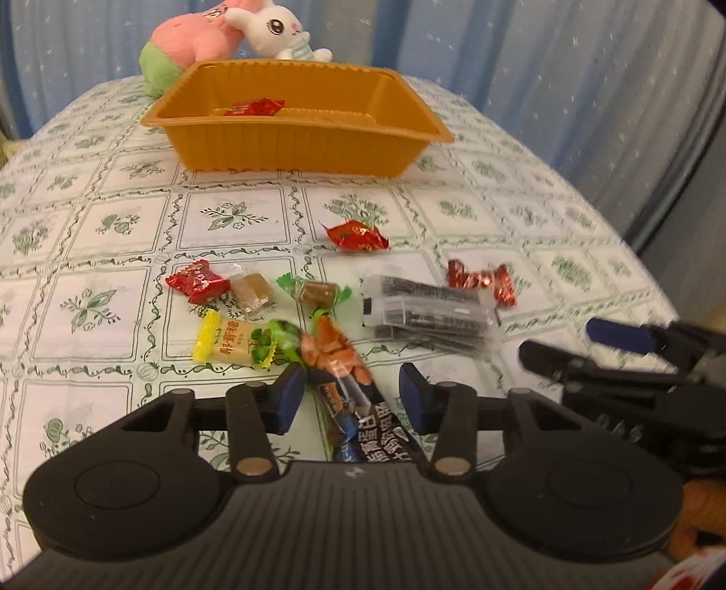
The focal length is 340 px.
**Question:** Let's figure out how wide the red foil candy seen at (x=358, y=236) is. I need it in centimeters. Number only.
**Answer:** 2.3

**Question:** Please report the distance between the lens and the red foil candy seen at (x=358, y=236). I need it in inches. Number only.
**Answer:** 8.9

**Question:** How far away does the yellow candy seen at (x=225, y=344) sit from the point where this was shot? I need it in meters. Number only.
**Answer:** 0.164

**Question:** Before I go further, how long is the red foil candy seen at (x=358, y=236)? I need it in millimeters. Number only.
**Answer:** 37

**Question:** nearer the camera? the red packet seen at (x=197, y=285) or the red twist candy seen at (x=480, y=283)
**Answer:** red packet

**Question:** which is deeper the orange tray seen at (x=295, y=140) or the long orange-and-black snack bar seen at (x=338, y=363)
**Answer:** orange tray

